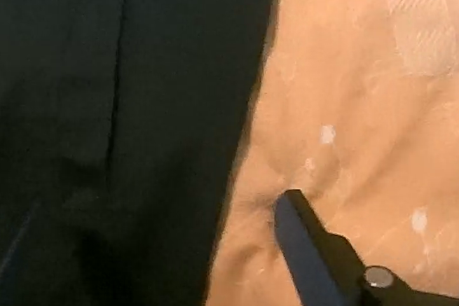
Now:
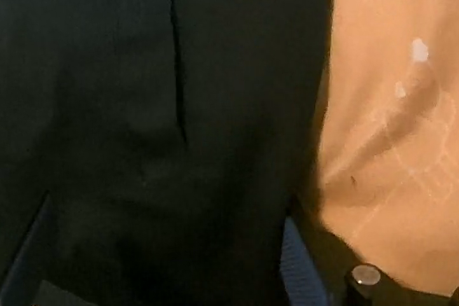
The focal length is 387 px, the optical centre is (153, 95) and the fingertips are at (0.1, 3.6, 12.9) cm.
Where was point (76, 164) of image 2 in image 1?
[8, 180]
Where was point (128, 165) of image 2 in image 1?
[56, 189]
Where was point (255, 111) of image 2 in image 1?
[179, 160]
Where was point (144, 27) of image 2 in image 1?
[89, 69]
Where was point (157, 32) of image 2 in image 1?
[100, 76]
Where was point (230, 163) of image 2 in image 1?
[152, 201]
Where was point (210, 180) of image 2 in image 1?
[131, 214]
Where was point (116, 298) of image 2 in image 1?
out of view
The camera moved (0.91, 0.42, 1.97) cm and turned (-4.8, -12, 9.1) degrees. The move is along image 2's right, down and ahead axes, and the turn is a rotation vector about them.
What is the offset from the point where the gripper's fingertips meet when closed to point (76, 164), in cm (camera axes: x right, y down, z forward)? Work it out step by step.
Match in image 1: (8, 180)
Lens distortion: too large to triangulate
Estimated depth ≈ 14.9 cm
Right of the camera = (x - centre x) · depth / focal length = (76 - 153) · 14.9 / 387 = -3.0 cm
Down from the camera = (y - centre y) · depth / focal length = (164 - 95) · 14.9 / 387 = 2.7 cm
From the fingertips = (right, down, depth) - fingertips = (-3.0, 2.7, 14.9) - (0.1, 3.6, 12.9) = (-3.1, -0.9, 2.0) cm
Would closing now pinch that exact spot? no
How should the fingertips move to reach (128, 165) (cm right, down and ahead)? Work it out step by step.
Match in image 1: (56, 189)
Lens distortion: too large to triangulate
Estimated depth ≈ 13.5 cm
Right of the camera = (x - centre x) · depth / focal length = (128 - 153) · 13.5 / 387 = -0.9 cm
Down from the camera = (y - centre y) · depth / focal length = (165 - 95) · 13.5 / 387 = 2.4 cm
From the fingertips = (right, down, depth) - fingertips = (-0.9, 2.4, 13.5) - (0.1, 3.6, 12.9) = (-1.0, -1.2, 0.6) cm
Would closing now pinch that exact spot? maybe
